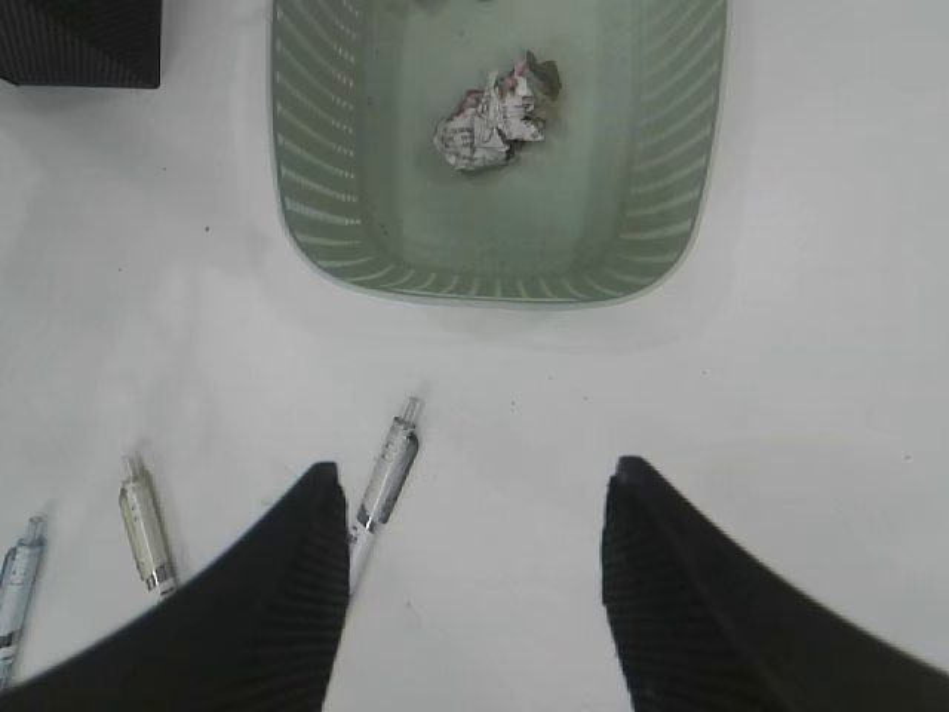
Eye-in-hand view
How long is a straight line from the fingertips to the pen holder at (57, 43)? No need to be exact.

approx 0.27 metres

